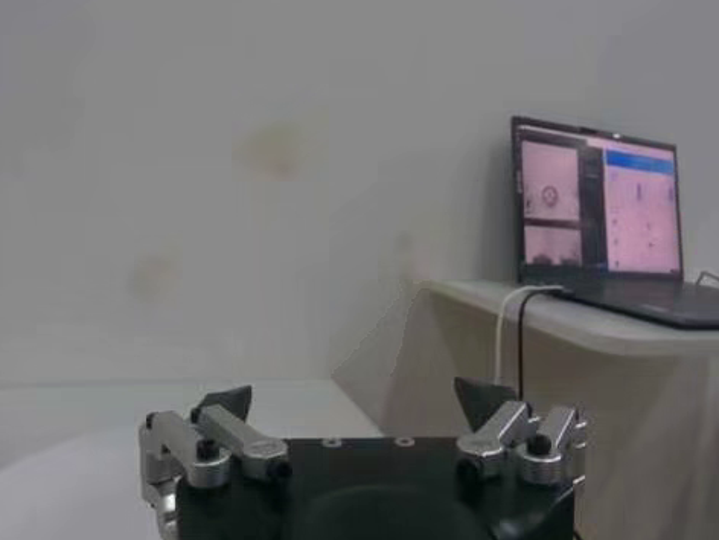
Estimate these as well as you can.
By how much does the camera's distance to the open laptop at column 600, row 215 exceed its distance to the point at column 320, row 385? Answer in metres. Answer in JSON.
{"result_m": 0.126}
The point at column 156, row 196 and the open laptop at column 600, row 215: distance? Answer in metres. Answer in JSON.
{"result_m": 0.689}
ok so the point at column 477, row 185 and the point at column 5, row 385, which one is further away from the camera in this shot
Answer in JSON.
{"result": "point at column 477, row 185"}
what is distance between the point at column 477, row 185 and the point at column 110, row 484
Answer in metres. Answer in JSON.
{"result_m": 0.658}
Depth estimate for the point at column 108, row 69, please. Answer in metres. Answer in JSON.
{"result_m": 0.606}
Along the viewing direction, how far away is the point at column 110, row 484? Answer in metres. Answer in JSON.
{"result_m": 0.406}
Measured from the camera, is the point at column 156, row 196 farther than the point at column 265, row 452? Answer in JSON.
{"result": true}
